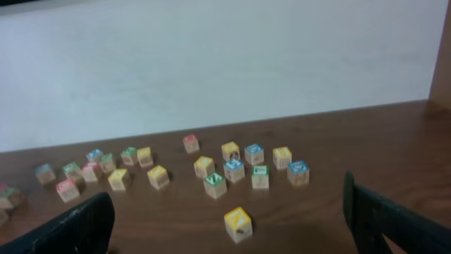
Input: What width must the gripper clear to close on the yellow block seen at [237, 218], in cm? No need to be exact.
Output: about 3 centimeters
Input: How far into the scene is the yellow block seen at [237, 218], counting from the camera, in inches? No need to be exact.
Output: about 13 inches
